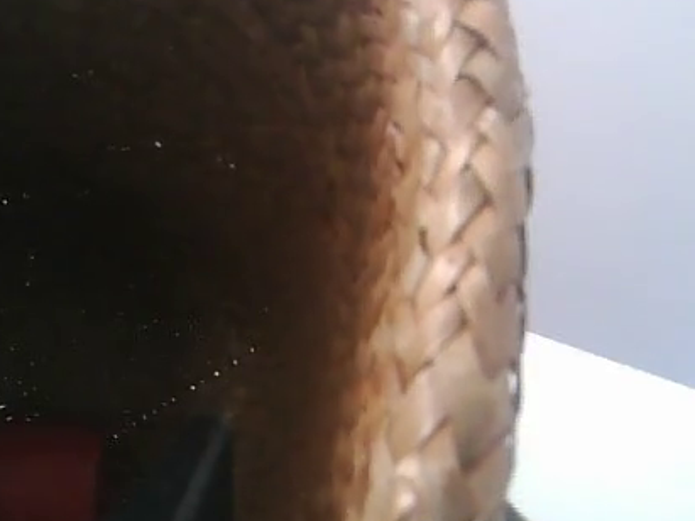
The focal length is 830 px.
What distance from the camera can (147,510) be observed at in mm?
88

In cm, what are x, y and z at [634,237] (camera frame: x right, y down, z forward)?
(26.9, -2.1, 79.3)

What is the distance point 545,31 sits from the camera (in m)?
0.69

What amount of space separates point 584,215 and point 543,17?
0.19m

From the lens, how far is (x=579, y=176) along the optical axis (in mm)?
760

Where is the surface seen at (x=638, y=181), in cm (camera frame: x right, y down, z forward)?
(26.1, -7.1, 76.4)

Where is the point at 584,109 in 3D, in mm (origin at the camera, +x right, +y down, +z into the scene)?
(204, -130, 729)

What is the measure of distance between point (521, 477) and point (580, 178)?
33.6 centimetres

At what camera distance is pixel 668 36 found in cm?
69.9

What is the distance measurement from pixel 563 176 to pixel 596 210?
0.157 feet

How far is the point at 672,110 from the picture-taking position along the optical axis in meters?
0.73

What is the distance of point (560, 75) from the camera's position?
0.71 meters

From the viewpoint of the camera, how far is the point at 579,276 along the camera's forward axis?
32.07 inches

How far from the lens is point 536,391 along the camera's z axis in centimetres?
59.7

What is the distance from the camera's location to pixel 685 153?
2.466 feet
